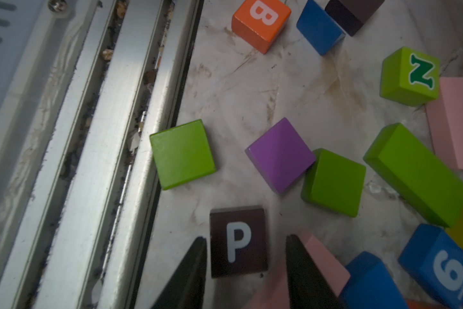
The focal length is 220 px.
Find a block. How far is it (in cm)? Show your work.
Pixel: (397, 155)
Edge pixels: (401, 194), (436, 157)
Span in pixels = sqrt((436 - 401)**2 + (194 - 157)**2) = 51 px
Physical span ~ 3.1 cm
Distance from the camera = focal length * physical span / span in pixels = 220 * 3.1 / 51 = 13.4 cm
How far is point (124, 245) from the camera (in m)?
0.119
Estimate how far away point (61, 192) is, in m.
0.121
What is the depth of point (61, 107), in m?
0.128
